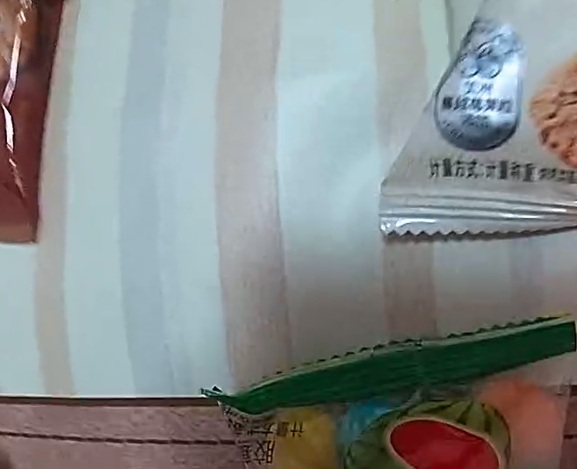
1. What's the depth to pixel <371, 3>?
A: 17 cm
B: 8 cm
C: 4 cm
A
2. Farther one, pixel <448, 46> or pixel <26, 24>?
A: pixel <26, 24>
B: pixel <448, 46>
A
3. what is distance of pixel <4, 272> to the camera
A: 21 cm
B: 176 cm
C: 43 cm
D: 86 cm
A
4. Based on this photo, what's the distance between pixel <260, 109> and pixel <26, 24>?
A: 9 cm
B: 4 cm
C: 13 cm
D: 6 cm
C
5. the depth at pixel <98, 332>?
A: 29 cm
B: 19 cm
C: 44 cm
B
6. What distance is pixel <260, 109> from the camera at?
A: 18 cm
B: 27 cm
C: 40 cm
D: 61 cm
A
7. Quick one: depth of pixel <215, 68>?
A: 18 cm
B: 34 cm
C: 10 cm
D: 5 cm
A
